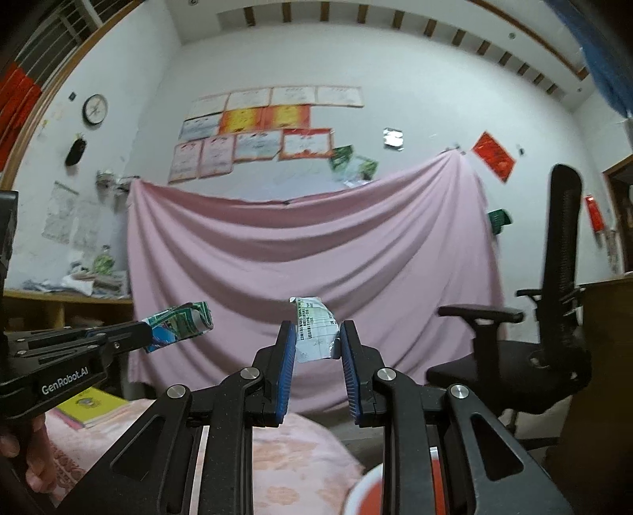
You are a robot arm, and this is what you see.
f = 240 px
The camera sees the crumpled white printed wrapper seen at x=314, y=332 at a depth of 12.3 cm.
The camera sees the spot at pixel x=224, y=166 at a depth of 115.8 cm.
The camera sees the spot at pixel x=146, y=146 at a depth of 119.3 cm.
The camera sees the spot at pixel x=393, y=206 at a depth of 108.8 cm.
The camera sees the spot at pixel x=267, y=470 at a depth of 21.4 cm.
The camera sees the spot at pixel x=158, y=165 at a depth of 116.6 cm.
